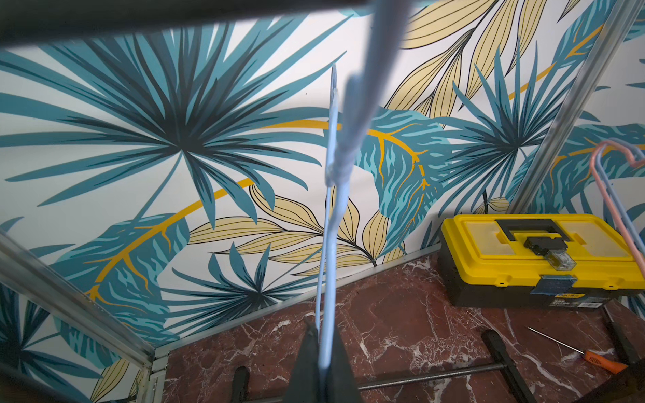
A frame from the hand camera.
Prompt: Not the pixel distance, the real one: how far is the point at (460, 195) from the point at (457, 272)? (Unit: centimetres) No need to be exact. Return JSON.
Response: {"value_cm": 24}

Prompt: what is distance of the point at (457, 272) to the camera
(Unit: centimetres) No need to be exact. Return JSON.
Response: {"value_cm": 53}

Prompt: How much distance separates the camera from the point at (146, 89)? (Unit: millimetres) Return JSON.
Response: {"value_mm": 315}

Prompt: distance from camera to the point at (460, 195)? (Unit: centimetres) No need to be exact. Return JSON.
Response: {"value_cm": 68}

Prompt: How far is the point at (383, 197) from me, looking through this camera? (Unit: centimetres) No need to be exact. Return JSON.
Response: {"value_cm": 58}

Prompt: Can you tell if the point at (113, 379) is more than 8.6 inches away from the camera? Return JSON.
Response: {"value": true}

